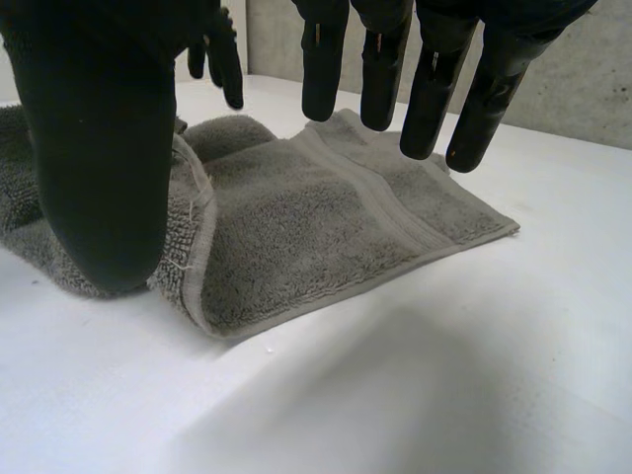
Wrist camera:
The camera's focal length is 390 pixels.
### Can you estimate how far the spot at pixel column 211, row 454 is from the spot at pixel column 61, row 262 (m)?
0.147

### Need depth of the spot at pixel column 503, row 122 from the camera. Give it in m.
0.651

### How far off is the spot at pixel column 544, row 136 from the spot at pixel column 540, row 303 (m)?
0.472

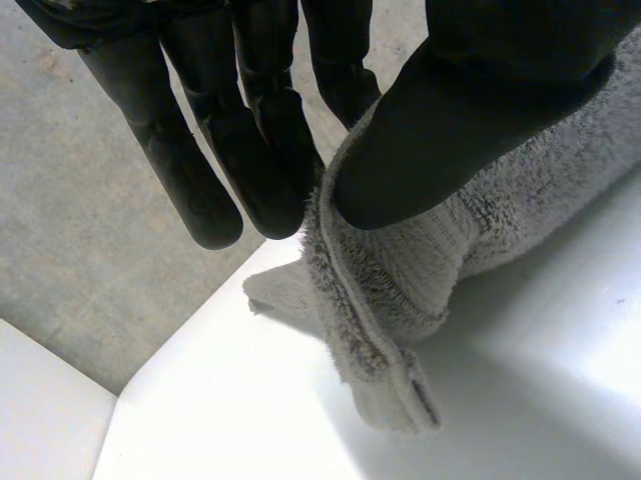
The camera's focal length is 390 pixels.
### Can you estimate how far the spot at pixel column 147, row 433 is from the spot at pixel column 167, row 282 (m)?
0.263

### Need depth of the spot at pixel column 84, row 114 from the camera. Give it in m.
0.574

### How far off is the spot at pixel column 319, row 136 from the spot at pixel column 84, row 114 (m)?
0.367

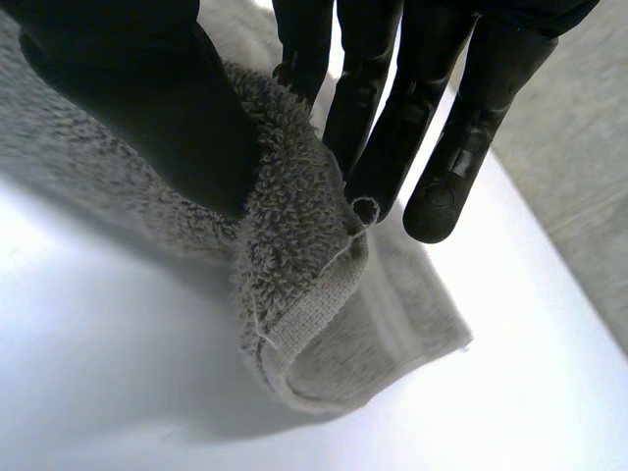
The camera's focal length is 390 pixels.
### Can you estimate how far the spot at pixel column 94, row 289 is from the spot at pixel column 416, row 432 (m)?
0.191

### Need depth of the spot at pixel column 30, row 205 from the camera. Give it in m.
0.168

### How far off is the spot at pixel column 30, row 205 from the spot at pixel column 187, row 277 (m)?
0.074

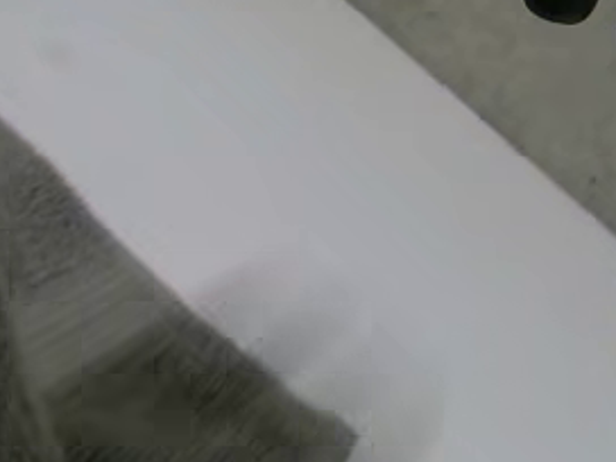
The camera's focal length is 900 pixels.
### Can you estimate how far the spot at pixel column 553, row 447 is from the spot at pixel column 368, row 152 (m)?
0.189

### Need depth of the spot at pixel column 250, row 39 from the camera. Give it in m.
0.510

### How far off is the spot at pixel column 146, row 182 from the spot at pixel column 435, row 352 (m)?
0.141

